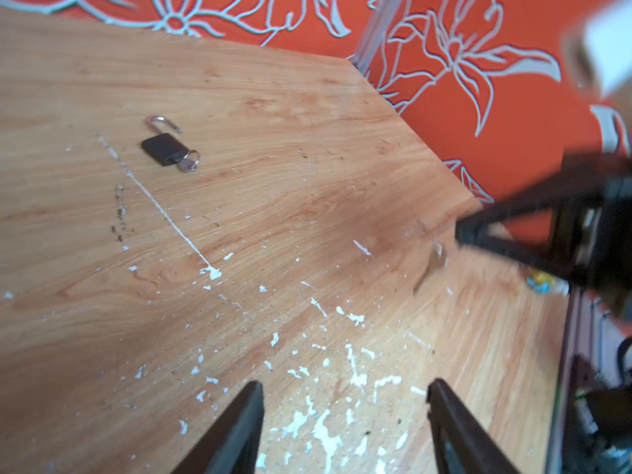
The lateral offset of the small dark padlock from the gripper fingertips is 7.1 in to the left.
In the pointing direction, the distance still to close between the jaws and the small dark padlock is 9.0 in.
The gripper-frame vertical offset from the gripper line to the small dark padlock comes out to 1.5 in up.
